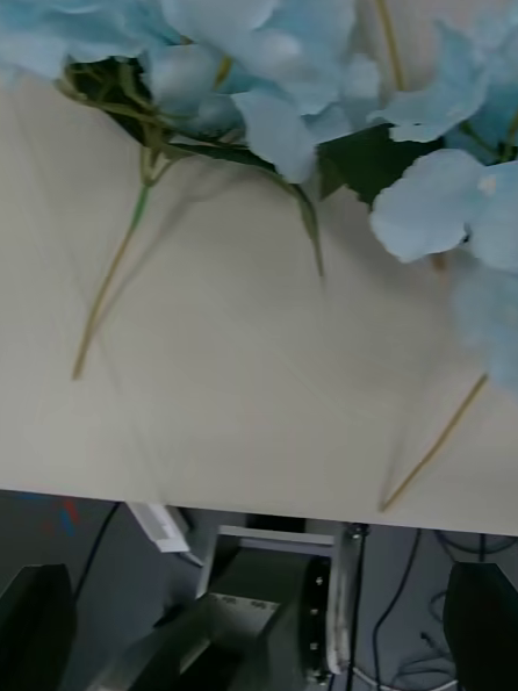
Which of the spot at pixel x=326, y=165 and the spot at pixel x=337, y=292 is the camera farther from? The spot at pixel x=337, y=292.
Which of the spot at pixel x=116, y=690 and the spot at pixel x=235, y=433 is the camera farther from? The spot at pixel x=116, y=690.
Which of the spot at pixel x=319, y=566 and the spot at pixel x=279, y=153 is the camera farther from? The spot at pixel x=319, y=566.
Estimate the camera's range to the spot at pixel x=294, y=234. About 0.243 m.
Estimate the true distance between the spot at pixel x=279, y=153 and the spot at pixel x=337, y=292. About 0.103 m.
